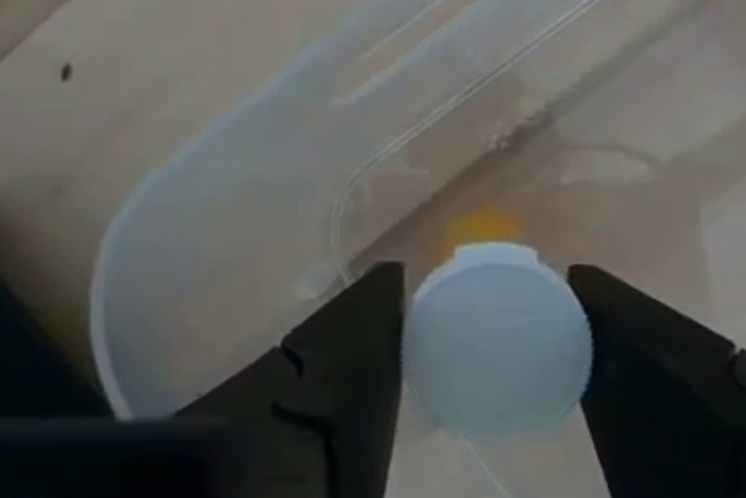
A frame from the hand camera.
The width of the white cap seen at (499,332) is 2.5 cm.
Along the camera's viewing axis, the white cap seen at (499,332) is 9.0 cm out.
